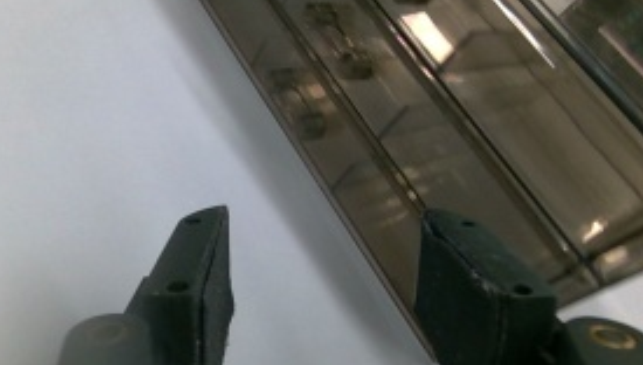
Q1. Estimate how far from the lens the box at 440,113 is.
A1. 17.5 centimetres

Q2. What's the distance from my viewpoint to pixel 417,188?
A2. 18.5 centimetres

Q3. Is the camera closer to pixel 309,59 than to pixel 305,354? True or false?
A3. False

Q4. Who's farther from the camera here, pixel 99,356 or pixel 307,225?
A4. Pixel 307,225

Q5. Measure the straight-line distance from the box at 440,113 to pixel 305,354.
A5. 9.3 centimetres

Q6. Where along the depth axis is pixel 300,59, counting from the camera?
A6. 21.4 centimetres

